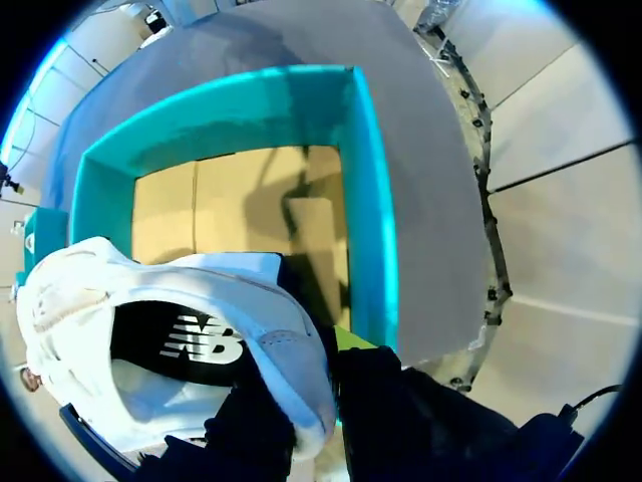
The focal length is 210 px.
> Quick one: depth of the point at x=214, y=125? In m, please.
0.193 m
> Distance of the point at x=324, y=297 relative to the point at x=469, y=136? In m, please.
1.604 m
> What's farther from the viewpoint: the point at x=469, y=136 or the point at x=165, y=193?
the point at x=469, y=136
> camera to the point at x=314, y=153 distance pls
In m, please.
0.271 m
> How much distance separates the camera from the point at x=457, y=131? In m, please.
0.281 m
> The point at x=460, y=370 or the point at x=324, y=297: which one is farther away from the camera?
the point at x=460, y=370
